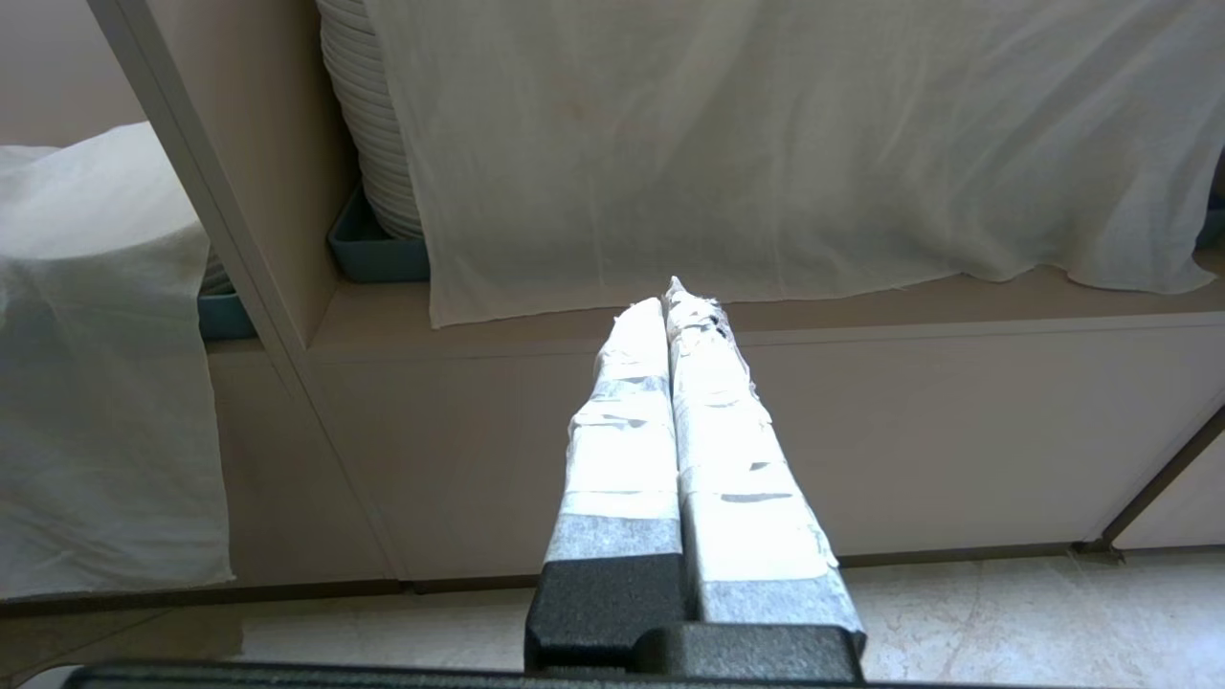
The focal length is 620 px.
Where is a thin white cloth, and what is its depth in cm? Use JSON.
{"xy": [112, 489], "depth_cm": 50.7}
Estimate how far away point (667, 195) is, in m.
0.50
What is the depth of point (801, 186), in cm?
48.5
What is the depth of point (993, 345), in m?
0.51
